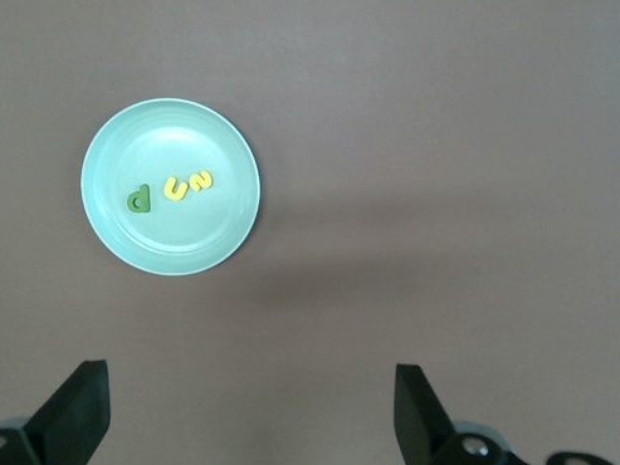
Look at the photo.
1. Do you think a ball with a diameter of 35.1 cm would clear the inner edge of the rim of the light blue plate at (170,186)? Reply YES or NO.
NO.
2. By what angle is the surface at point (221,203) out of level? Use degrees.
2 degrees.
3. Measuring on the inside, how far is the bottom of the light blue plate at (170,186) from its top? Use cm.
1.7 cm.
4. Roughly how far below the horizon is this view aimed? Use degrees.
77 degrees.
